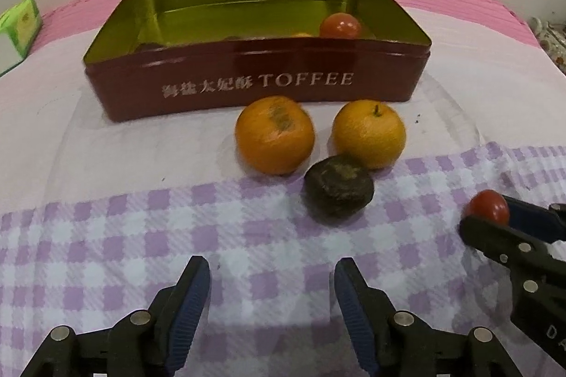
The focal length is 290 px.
After exchanging the two side halves of this picture, would the left half contain the part of the lilac checked cloth near (84, 246)? Answer in JSON. -> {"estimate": "no"}
Should someone behind the camera, looking the same way, grab the lilac checked cloth near (84, 246) with their left or right hand if they want to reach across their body? Answer in JSON. -> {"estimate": "right"}
